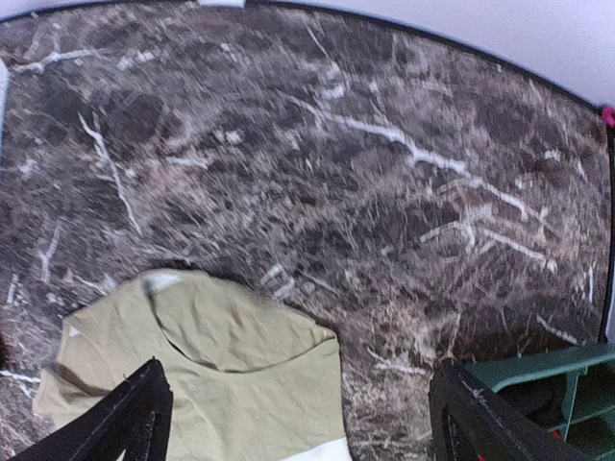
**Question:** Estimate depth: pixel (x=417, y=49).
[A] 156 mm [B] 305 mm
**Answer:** [B]

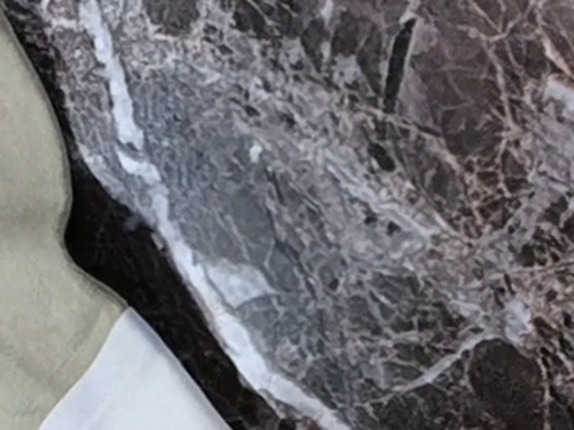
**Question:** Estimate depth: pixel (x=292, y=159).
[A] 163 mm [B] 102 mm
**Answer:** [B]

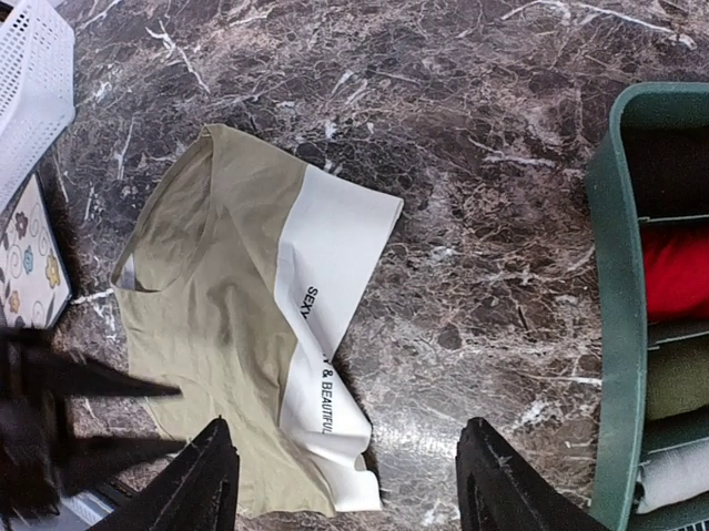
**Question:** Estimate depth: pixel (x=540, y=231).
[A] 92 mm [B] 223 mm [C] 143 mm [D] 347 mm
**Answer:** [B]

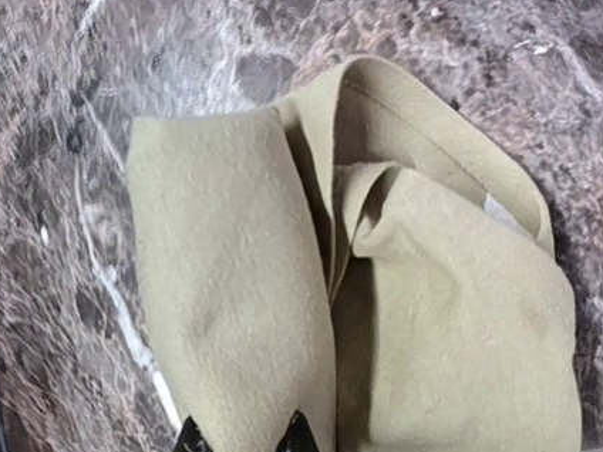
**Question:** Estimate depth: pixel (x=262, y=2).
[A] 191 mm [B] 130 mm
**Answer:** [B]

